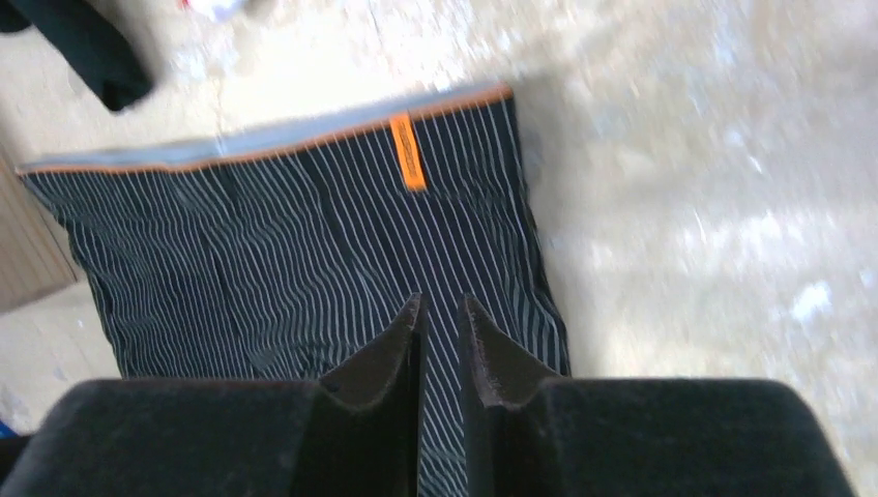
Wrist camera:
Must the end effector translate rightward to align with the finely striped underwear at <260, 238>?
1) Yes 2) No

2

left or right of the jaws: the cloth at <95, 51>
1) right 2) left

2

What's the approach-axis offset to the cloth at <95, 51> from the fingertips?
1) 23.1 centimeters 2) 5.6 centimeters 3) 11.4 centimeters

3

